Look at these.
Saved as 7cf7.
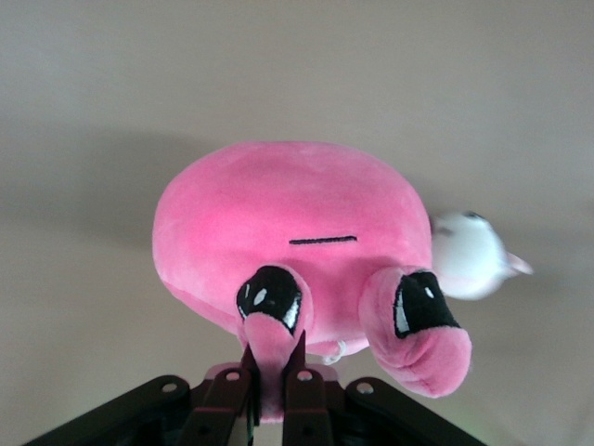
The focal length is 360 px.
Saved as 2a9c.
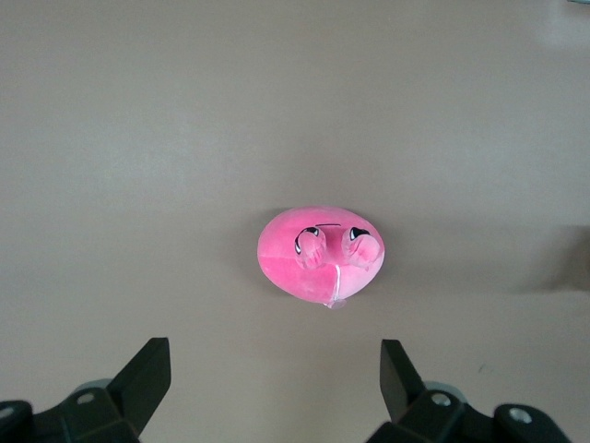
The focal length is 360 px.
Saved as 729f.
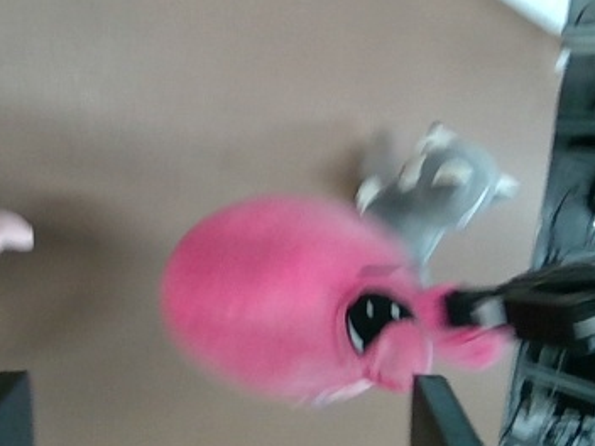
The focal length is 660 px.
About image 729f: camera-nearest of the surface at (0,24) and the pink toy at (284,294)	the pink toy at (284,294)
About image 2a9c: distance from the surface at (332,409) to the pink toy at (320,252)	37.8 cm
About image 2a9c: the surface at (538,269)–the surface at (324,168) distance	43.0 cm
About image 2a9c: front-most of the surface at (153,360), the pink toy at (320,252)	the surface at (153,360)
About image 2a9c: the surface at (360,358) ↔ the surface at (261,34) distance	58.5 cm
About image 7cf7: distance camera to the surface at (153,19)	43.5 cm
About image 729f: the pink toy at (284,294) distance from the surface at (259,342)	3.3 cm
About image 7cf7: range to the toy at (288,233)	18.5 cm
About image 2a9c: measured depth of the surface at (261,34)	58.3 cm
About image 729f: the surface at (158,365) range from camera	70.3 cm
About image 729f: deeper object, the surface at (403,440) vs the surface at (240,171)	the surface at (403,440)
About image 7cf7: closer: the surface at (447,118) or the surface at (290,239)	the surface at (290,239)
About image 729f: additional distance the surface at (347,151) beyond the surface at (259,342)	45.8 cm
